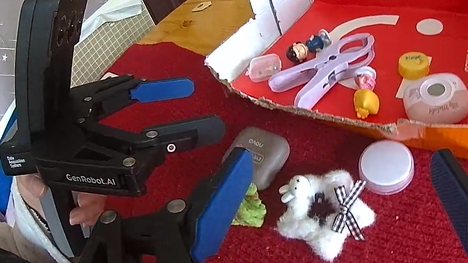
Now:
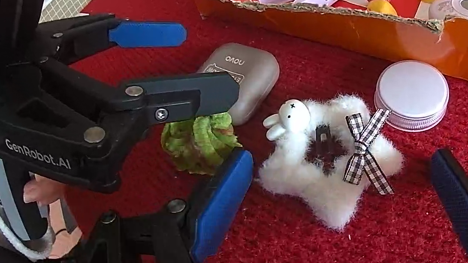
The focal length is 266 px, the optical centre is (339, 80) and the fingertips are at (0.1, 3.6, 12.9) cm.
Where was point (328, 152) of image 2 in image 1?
[322, 211]
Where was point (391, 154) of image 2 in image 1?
[366, 212]
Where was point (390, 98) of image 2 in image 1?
[367, 172]
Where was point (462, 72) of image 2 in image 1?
[426, 147]
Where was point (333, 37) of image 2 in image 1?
[327, 124]
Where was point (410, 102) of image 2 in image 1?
[382, 174]
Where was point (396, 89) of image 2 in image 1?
[373, 164]
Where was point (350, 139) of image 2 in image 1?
[337, 203]
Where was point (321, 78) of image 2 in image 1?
[320, 154]
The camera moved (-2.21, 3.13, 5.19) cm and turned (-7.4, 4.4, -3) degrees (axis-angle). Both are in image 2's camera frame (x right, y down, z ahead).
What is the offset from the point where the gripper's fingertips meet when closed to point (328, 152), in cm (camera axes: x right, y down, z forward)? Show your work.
In image 1: (322, 211)
Lens distortion: too large to triangulate
Depth ≈ 11.6 cm
Right of the camera = (x - centre x) · depth / focal length = (328 - 339) · 11.6 / 266 = -0.5 cm
Down from the camera = (y - centre y) · depth / focal length = (152 - 80) · 11.6 / 266 = 3.1 cm
Offset = (right, down, depth) - fingertips = (-0.5, 3.1, 11.6) - (0.1, 3.6, 12.9) = (-0.6, -0.5, -1.3) cm
Between the fingers? yes
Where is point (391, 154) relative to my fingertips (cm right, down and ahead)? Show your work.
In image 1: (366, 212)
Lens distortion: noticeable, but triangulation still works here
Corrected for the turn = (366, 212) rotated by (7.4, -4.4, 3) degrees = (339, 172)
Parallax in x = 339 - 391 = -52 px
Pixels from centre = 339 - 339 = 0 px
Depth = (focal length · move right - pixels from centre · move ahead) / parallax = (266 · (-2.21) - 0 · 5.19) / (-52) = (-587.86 - 0) / (-52) = -587.86 / (-52) = 11.3 cm
Right of the camera ≈ 2.3 cm
Down from the camera ≈ 3.3 cm
Offset = (right, down, depth) - fingertips = (2.3, 3.3, 11.3) - (0.1, 3.6, 12.9) = (2.2, -0.3, -1.6) cm
Between the fingers? maybe
